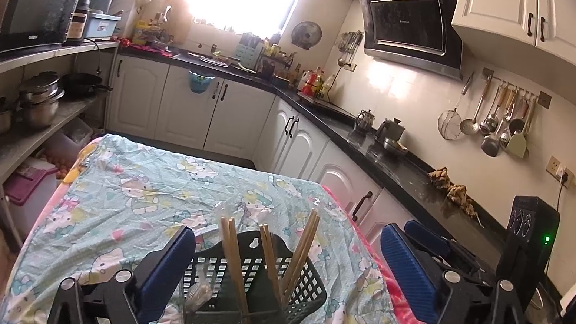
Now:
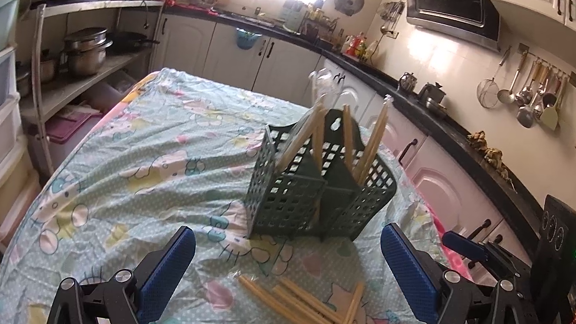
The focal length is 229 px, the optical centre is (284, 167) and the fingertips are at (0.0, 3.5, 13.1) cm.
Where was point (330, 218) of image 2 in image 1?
[261, 323]
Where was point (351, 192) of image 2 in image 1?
[275, 311]
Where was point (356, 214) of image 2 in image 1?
[289, 314]
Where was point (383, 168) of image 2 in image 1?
[313, 275]
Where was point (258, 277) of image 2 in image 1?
out of view
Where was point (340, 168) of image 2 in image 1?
[264, 282]
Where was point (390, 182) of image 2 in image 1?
[320, 291]
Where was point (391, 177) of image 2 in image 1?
[320, 286]
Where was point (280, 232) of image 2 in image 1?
out of view
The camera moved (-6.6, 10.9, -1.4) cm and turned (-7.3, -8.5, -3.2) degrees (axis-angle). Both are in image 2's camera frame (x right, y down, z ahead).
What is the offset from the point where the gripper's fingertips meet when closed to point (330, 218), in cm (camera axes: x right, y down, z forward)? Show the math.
In image 1: (261, 323)
Lens distortion: too large to triangulate
Depth ≈ 29.1 cm
Right of the camera ≈ 6.0 cm
Down from the camera ≈ 6.7 cm
From the fingertips = (right, down, depth) - fingertips = (6.0, 6.7, 29.1) - (0.0, 3.5, 13.1) = (6.0, 3.2, 16.0) cm
Is that point where the fingertips would close? no
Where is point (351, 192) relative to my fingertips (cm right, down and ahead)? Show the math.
In image 1: (275, 311)
Lens distortion: too large to triangulate
Depth ≈ 26.3 cm
Right of the camera ≈ 8.0 cm
Down from the camera ≈ 3.0 cm
From the fingertips = (right, down, depth) - fingertips = (8.0, 3.0, 26.3) - (0.0, 3.5, 13.1) = (8.0, -0.5, 13.2) cm
Is that point where the fingertips would close? no
